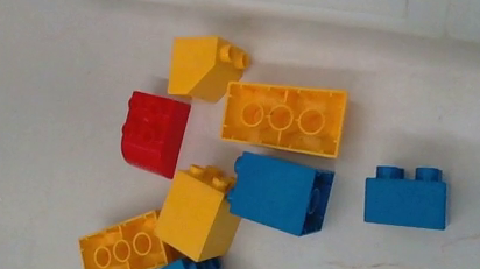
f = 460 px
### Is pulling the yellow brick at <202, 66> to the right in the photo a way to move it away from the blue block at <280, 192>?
no

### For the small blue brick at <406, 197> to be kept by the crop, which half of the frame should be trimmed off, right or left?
left

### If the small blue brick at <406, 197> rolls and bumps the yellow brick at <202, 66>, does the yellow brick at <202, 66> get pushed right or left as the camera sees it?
left

